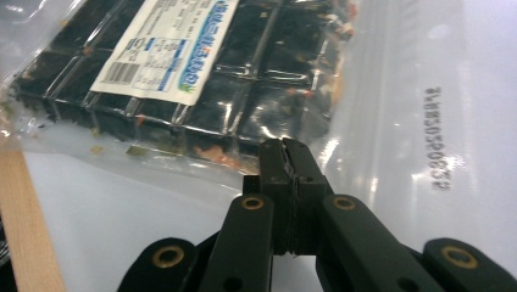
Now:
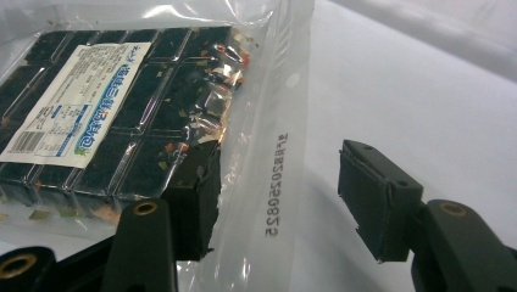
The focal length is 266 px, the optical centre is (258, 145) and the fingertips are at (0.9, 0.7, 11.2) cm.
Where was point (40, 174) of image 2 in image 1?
[142, 108]
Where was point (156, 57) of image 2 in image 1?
out of view
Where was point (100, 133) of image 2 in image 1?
[204, 70]
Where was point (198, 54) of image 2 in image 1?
out of view
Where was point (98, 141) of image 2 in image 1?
[203, 79]
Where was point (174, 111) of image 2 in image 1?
[290, 55]
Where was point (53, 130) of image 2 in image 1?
[148, 63]
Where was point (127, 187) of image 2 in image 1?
[248, 129]
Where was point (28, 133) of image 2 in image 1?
[121, 64]
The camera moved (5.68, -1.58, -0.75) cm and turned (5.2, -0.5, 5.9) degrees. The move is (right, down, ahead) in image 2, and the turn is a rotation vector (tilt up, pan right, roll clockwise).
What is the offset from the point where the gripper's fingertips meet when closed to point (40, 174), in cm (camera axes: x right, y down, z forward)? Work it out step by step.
Same point in image 1: (142, 108)
Lens distortion: small
With the camera's turn undone = (142, 108) rotated by (-5.2, 0.5, -5.9) degrees = (144, 144)
Disparity in x = 144 - 40 = 104 px
Pixels from centre = 144 - 258 = -114 px
Depth = (focal length * move right - pixels from centre * move ahead) / disparity = (266 * 5.68 - (-114) * (-0.75)) / 104 = (1510.88 - 85.5) / 104 = 1425.38 / 104 = 13.7 cm
Right of the camera = (x - centre x) * depth / focal length = (40 - 258) * 13.7 / 266 = -11.2 cm
Down from the camera = (y - centre y) * depth / focal length = (174 - 145) * 13.7 / 266 = 1.5 cm
From the fingertips = (right, down, depth) - fingertips = (-11.2, 1.5, 13.7) - (0.9, 0.7, 11.2) = (-12.1, 0.8, 2.5) cm
Between the fingers? no
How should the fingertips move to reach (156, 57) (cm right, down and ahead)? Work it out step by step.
Same point in image 1: out of view, so can't triangulate
Estimated depth ~ 16.7 cm
Right of the camera = (x - centre x) * depth / focal length = (156 - 258) * 16.7 / 266 = -6.4 cm
Down from the camera = (y - centre y) * depth / focal length = (57 - 145) * 16.7 / 266 = -5.5 cm
From the fingertips = (right, down, depth) - fingertips = (-6.4, -5.5, 16.7) - (0.9, 0.7, 11.2) = (-7.3, -6.2, 5.5) cm
Between the fingers? no
